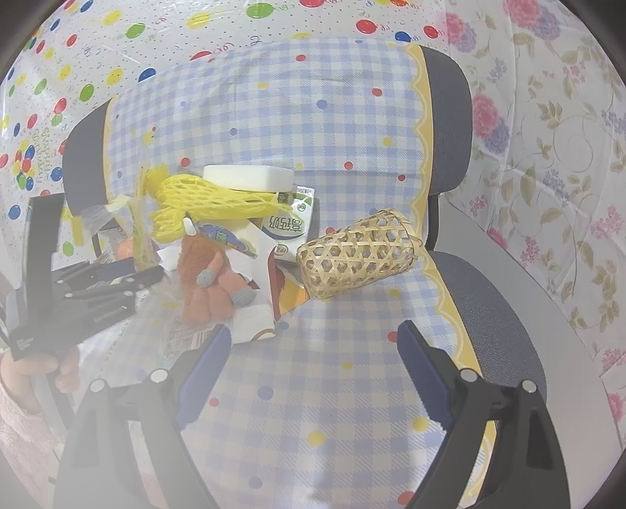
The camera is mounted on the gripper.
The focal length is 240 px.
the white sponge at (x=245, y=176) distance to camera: 0.239 meters
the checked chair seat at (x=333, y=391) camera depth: 0.195 meters
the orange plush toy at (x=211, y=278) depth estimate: 0.261 meters
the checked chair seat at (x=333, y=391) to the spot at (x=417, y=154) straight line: 0.327 meters
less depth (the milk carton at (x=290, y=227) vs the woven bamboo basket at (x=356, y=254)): the woven bamboo basket
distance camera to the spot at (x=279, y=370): 0.213 meters
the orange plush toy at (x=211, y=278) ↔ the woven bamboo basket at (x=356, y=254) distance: 0.166 meters
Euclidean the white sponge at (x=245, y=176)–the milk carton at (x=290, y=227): 0.100 meters
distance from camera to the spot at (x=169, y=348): 0.217 meters
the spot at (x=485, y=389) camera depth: 0.057 meters
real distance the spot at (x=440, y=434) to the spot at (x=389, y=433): 0.046 meters
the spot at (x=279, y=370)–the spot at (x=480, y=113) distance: 0.640 meters
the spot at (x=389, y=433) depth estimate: 0.157 meters
